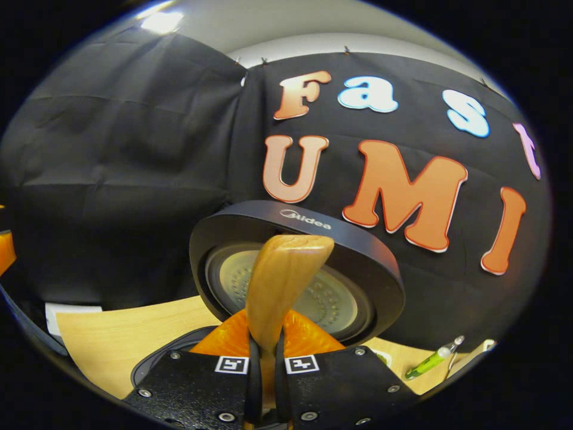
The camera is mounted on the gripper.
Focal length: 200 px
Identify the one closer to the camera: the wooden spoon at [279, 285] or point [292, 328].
The wooden spoon at [279, 285].
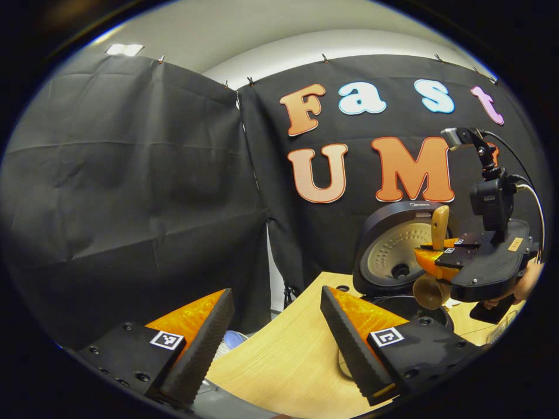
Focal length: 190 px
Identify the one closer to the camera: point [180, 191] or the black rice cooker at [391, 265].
The black rice cooker at [391, 265].
